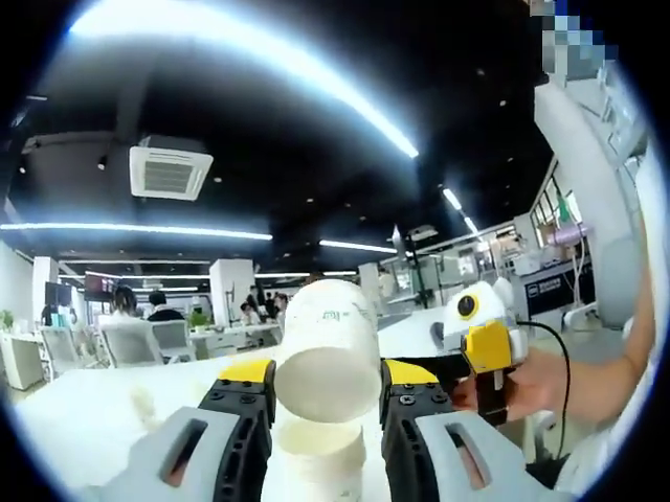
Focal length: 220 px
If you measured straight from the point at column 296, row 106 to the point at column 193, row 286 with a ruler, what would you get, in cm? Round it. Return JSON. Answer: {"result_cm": 537}
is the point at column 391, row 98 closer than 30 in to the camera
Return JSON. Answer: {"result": false}
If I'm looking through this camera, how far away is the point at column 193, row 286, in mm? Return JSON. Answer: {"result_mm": 5154}
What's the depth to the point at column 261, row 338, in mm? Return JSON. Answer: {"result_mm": 3262}
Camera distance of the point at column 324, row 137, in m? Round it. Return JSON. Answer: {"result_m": 2.15}
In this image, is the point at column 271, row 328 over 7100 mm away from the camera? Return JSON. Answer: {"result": false}
